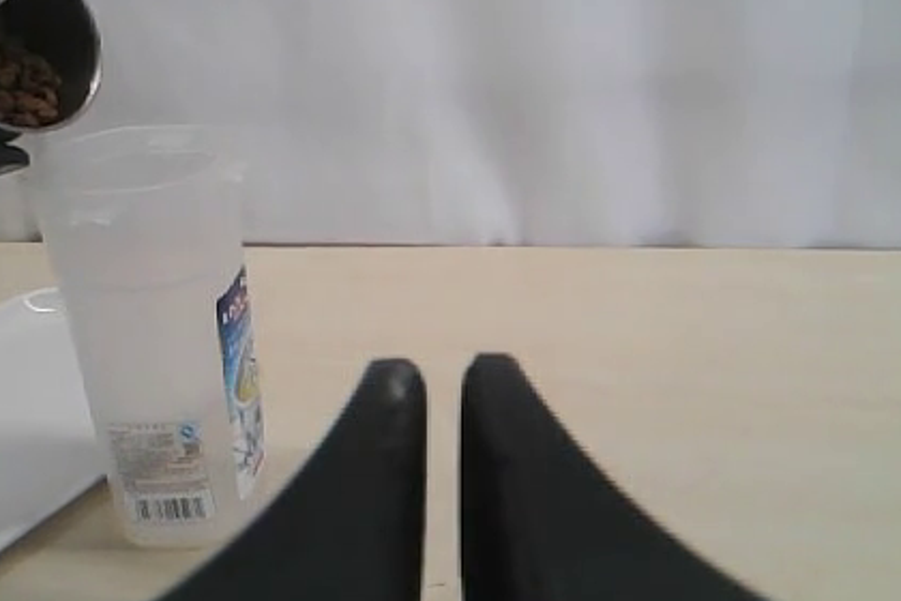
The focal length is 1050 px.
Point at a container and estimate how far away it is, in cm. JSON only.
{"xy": [140, 207], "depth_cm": 38.1}
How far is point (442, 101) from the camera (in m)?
0.687
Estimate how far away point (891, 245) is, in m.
0.674
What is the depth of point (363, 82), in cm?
69.1
